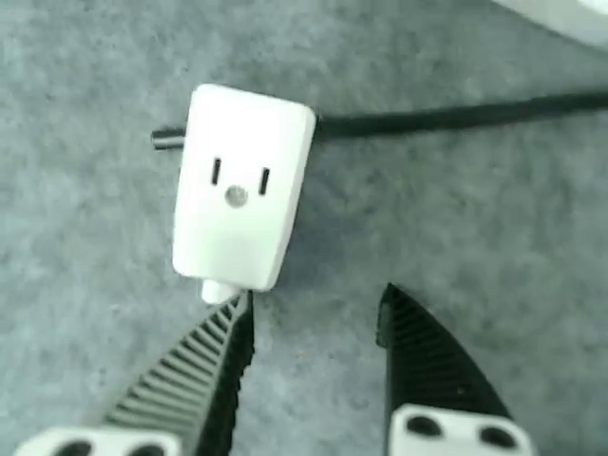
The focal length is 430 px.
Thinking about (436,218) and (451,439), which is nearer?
(451,439)

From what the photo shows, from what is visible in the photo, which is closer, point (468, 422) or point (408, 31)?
point (468, 422)

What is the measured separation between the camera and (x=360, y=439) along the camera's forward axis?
0.148m

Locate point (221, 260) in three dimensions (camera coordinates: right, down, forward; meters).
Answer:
(-0.019, 0.010, 0.113)

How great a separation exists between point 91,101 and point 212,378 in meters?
0.088

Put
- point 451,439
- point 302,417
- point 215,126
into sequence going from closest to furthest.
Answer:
point 451,439 → point 215,126 → point 302,417

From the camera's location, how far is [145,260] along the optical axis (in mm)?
138

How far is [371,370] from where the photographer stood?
0.140 m

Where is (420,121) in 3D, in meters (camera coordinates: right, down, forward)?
(0.036, -0.029, 0.123)

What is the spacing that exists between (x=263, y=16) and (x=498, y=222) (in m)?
0.090

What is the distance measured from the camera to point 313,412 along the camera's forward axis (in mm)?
145

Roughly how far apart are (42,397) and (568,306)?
0.175 meters

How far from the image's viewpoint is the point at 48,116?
0.420 feet

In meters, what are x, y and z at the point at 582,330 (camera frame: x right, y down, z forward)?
(0.090, 0.033, 0.135)

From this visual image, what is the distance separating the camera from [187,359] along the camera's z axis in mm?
95

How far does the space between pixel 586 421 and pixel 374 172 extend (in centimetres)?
11.2

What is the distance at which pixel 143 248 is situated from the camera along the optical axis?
137mm

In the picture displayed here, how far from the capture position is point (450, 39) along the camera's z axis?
123 mm

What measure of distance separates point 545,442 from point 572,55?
124 millimetres

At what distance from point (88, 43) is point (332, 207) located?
0.084 metres

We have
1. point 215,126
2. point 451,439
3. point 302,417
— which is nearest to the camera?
point 451,439

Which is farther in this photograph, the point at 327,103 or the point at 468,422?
the point at 327,103

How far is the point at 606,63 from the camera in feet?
0.405
